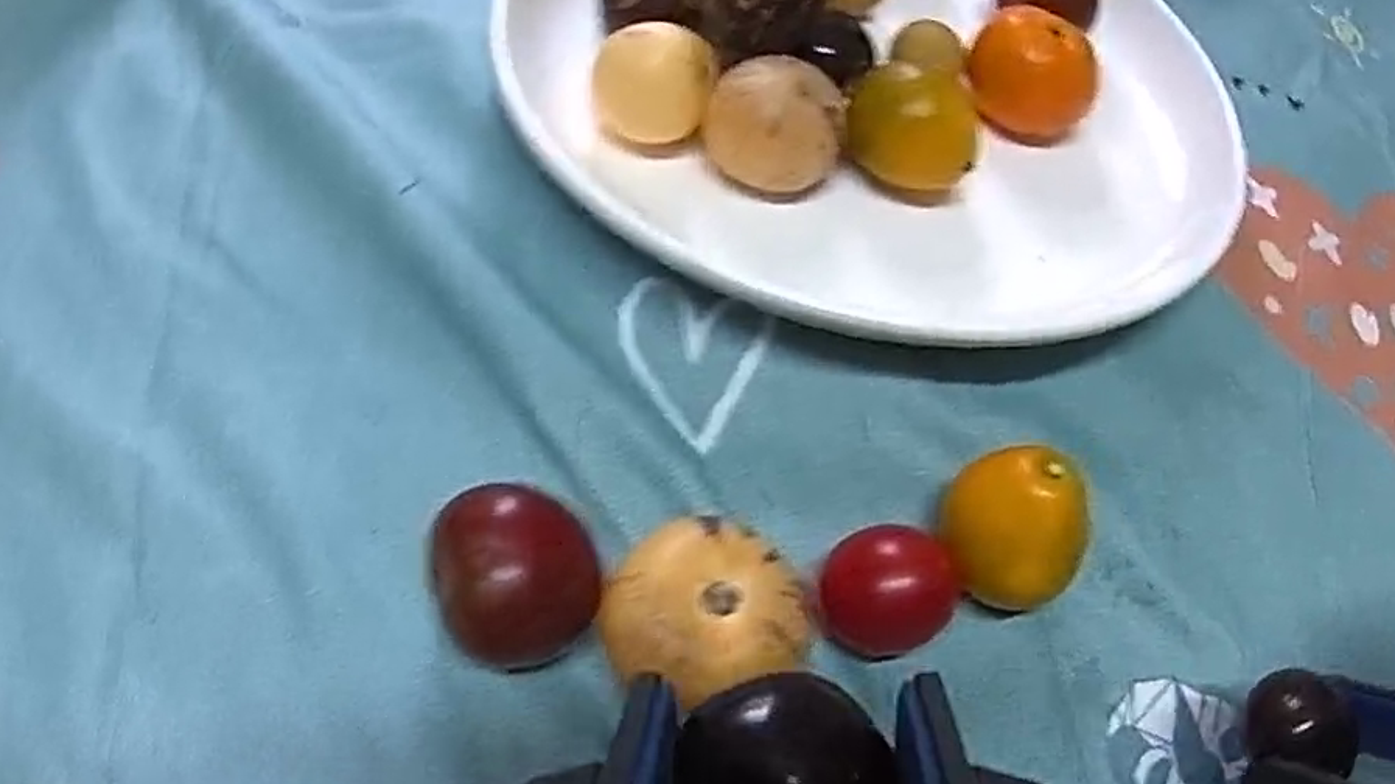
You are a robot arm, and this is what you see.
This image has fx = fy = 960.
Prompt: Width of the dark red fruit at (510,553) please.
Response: 3.5 centimeters.

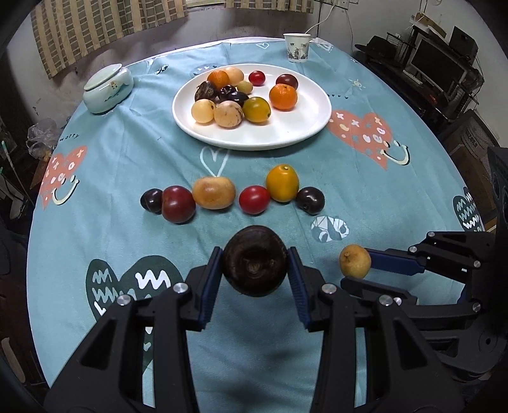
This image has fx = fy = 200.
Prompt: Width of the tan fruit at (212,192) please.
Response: 4.4 centimeters.

